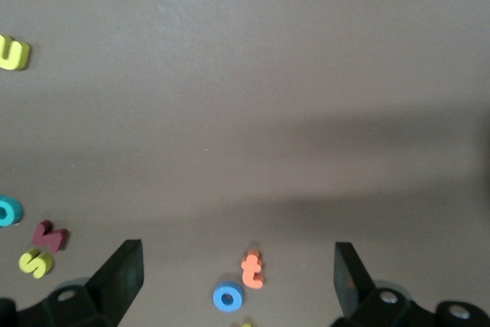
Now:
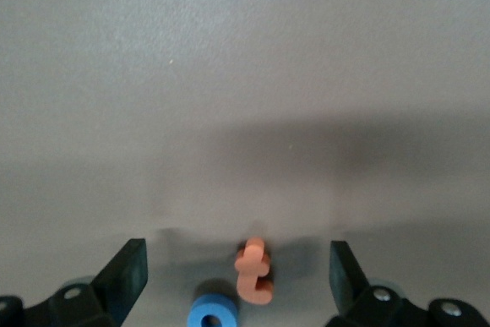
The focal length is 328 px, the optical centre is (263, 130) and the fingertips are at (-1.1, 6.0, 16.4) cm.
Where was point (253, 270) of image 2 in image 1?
[252, 269]
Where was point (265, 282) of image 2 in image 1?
[259, 276]
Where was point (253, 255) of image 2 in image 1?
[252, 260]
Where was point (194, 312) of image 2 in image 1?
[217, 291]
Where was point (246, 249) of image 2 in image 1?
[248, 257]
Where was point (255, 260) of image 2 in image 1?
[253, 263]
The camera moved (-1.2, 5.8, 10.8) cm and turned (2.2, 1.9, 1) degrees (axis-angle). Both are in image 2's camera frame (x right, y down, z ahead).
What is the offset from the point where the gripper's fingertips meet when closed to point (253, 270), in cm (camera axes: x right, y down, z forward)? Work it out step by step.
Match in image 1: (252, 269)
Lens distortion: small
With the camera's turn undone = (252, 269) rotated by (-2.2, -1.9, -1) degrees = (243, 285)
Shift in y = 285 - 270 = 15 px
Pixels from centre = 285 - 130 = 155 px
Depth = (focal length · move down - pixels from centre · move ahead) / shift = (328 · 5.8 - 155 · 10.8) / 15 = (1902.4 - 1674) / 15 = 228.4 / 15 = 15.2 cm
Right of the camera = (x - centre x) · depth / focal length = (253 - 263) · 15.2 / 328 = -0.5 cm
Down from the camera = (y - centre y) · depth / focal length = (270 - 130) · 15.2 / 328 = 6.5 cm
From the fingertips = (right, down, depth) - fingertips = (-0.5, 6.5, 15.2) - (-1.1, 6.0, 16.4) = (0.6, 0.5, -1.2) cm
Is that point where the fingertips would close? yes
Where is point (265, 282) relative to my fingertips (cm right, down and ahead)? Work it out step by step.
Match in image 1: (259, 276)
Lens distortion: small, but the point shifts too little to triangulate reliably
Depth ≈ 16.4 cm
Right of the camera = (x - centre x) · depth / focal length = (265 - 263) · 16.4 / 328 = 0.1 cm
Down from the camera = (y - centre y) · depth / focal length = (282 - 130) · 16.4 / 328 = 7.6 cm
From the fingertips = (right, down, depth) - fingertips = (0.1, 7.6, 16.4) - (-1.1, 6.0, 16.4) = (1.2, 1.6, 0.0) cm
Is that point where the fingertips would close? maybe
